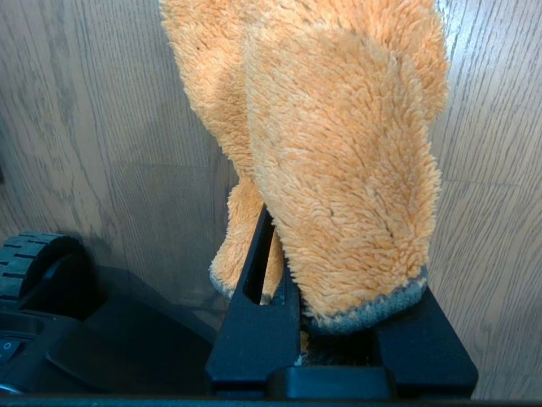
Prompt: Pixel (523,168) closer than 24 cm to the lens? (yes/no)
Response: no

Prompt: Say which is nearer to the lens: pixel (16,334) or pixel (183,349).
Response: pixel (16,334)

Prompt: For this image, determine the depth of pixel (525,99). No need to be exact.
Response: 36 cm

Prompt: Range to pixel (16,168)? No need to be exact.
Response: 46 cm

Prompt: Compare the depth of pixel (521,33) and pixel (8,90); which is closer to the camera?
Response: pixel (521,33)

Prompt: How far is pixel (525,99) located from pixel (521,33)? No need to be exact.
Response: 6 cm

